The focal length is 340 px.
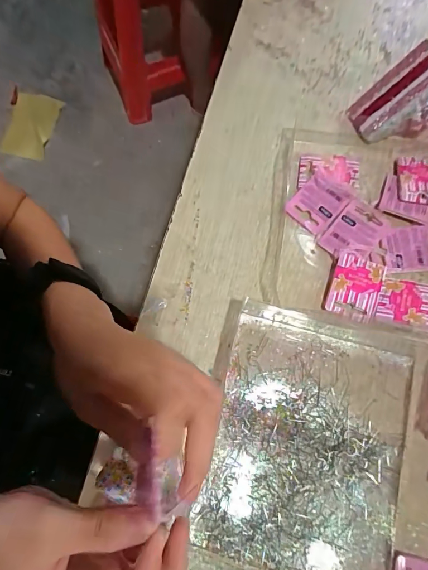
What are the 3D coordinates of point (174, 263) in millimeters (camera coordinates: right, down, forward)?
(-41, -20, 342)

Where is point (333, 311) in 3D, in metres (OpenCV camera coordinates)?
(0.108, 0.026, 0.328)

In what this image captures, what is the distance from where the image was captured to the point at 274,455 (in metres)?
0.284

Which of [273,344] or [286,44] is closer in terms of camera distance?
[273,344]

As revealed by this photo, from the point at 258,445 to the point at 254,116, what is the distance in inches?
13.47

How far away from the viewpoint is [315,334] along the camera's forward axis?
12.58 inches

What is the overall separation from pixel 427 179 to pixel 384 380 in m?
0.210

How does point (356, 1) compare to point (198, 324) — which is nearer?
point (198, 324)

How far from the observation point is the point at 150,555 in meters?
0.153

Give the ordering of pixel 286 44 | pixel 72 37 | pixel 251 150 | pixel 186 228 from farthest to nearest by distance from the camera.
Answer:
1. pixel 72 37
2. pixel 286 44
3. pixel 251 150
4. pixel 186 228

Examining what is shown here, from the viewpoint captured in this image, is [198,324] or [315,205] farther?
[315,205]

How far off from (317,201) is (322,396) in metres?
0.192

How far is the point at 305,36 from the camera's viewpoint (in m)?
0.450

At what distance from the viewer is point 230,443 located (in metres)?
0.284

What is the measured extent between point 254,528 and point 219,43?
1192 millimetres

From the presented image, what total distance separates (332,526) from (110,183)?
117.5cm

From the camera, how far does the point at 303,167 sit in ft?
1.265

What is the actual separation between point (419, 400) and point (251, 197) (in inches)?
9.72

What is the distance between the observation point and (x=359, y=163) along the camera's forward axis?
388mm

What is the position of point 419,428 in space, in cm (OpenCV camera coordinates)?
(17.4, 12.4, 30.1)

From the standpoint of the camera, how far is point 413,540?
270mm

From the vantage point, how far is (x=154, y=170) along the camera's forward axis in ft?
3.953

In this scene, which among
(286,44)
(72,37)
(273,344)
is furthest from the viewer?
(72,37)
